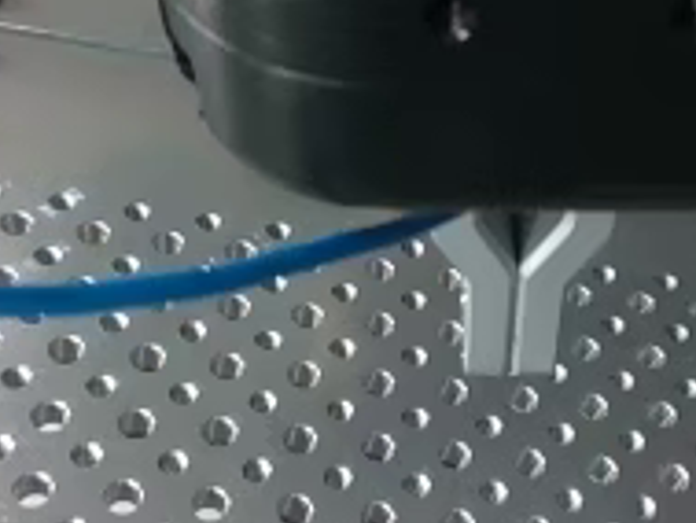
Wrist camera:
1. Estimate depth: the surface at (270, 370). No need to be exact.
About 29 cm.
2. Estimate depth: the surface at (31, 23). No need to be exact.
About 37 cm.
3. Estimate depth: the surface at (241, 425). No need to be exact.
About 28 cm.
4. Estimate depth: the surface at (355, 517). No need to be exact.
About 27 cm.
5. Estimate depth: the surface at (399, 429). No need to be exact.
About 29 cm.
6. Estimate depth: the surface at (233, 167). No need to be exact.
About 34 cm.
